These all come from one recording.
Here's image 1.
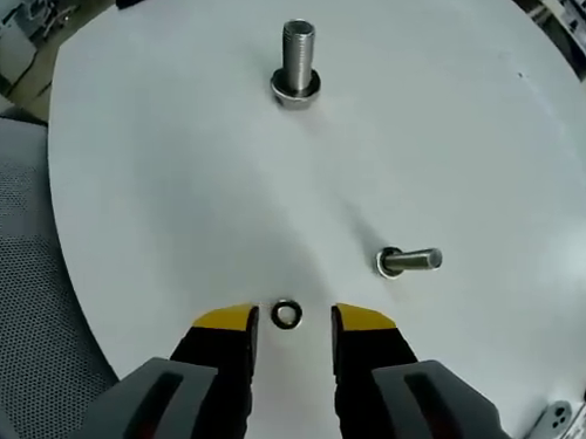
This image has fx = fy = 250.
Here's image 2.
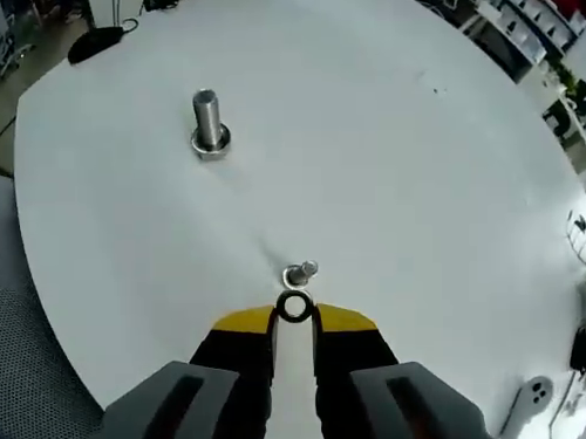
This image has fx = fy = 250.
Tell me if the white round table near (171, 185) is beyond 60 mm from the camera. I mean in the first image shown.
Yes.

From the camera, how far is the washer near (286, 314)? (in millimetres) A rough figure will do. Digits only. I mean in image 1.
145

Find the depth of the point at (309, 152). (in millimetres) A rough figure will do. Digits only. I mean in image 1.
164

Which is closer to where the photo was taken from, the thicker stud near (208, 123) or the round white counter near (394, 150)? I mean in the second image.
thicker stud

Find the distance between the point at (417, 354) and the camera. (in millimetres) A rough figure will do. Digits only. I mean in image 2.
185

